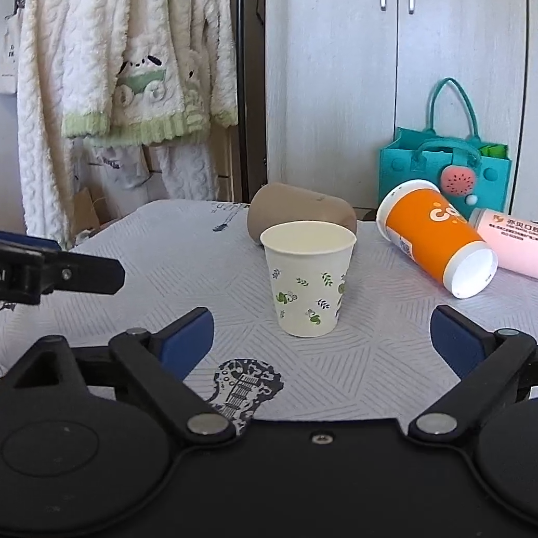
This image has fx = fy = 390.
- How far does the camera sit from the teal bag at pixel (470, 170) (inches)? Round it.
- 31 in
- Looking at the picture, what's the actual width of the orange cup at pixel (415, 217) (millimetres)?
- 67 mm
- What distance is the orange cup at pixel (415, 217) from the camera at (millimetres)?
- 400 mm
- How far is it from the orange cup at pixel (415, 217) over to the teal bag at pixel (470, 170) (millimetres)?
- 449 mm
